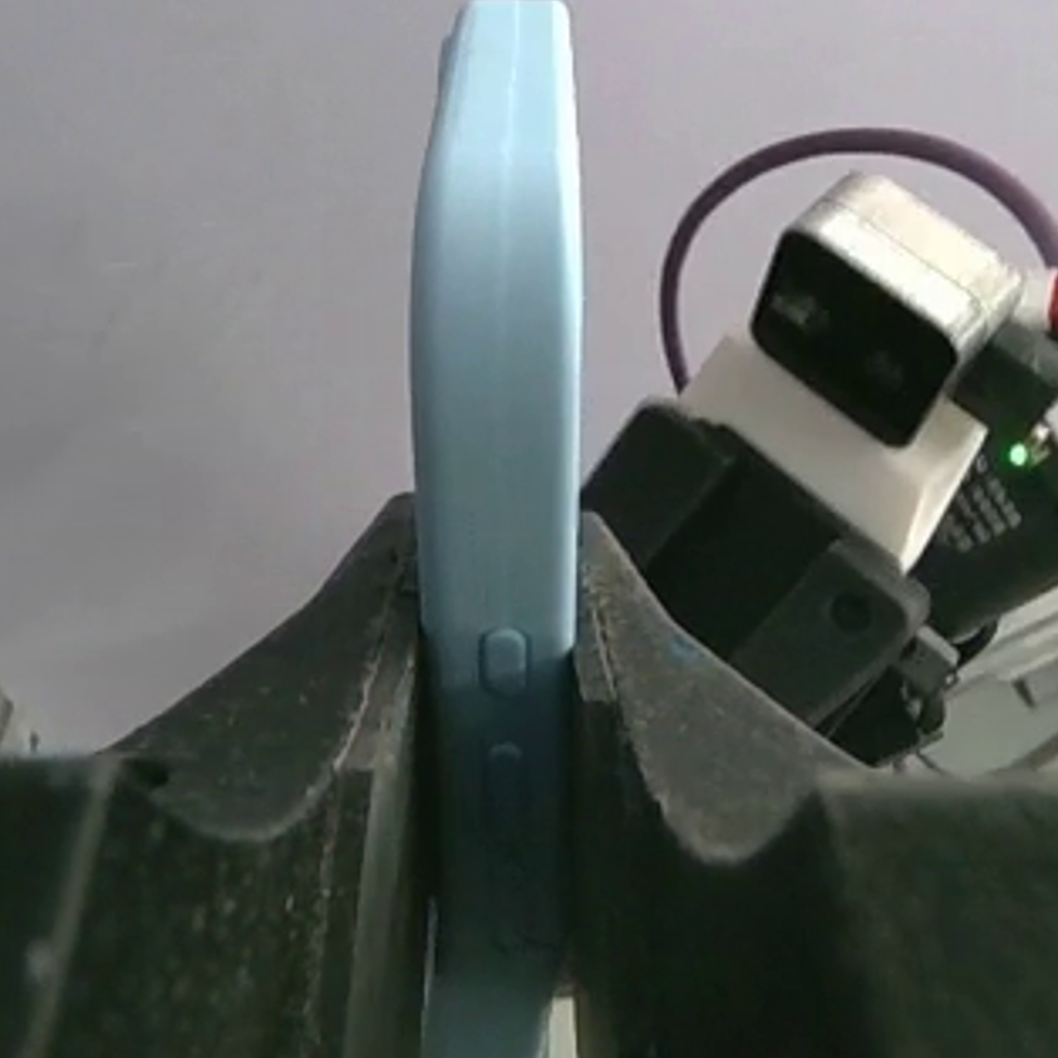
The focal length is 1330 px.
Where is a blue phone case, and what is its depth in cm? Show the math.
Location: (490, 534)
Edge pixels: (419, 584), (574, 584)
Span in the image = 574 − 419 = 155 px
Physical span ≈ 1.2 cm
Depth = focal length × physical span / span in the image = 1330 × 1.2 / 155 = 10.3 cm
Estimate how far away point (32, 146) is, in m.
0.67
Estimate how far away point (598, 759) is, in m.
0.08
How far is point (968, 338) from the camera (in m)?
0.24
